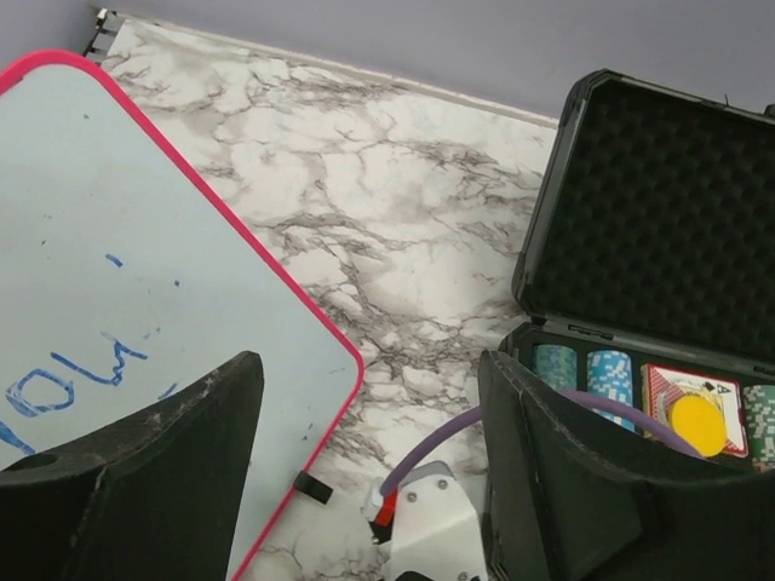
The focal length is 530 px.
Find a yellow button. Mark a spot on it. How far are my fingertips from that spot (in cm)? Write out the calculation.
Where the fingertips would meet: at (372, 362), depth ≈ 14.9 cm
Yellow button: at (694, 414), depth ≈ 43.5 cm
Forward = object depth − fingertip depth = 43.5 − 14.9 = 28.6 cm
Right of the fingertips ≈ 25.5 cm
Down from the fingertips ≈ 8.0 cm
Distance = √(forward² + right² + down²) = √(28.6² + 25.5² + 8.0²) = 39.1 cm
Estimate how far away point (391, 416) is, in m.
0.461
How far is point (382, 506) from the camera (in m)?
0.290
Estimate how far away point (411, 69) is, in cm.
60.6
